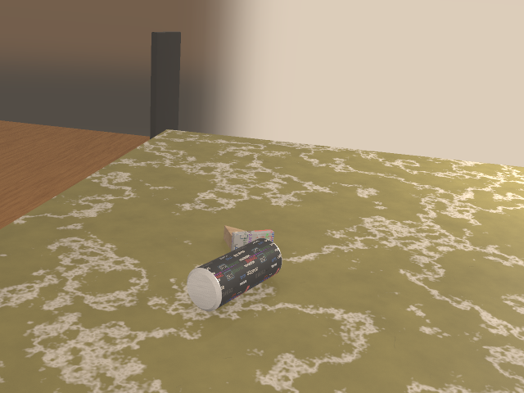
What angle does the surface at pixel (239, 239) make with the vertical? 1 deg
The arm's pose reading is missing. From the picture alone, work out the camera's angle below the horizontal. 18 deg
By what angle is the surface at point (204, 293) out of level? 90 deg
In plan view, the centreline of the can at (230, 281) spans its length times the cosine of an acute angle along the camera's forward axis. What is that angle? 34 deg
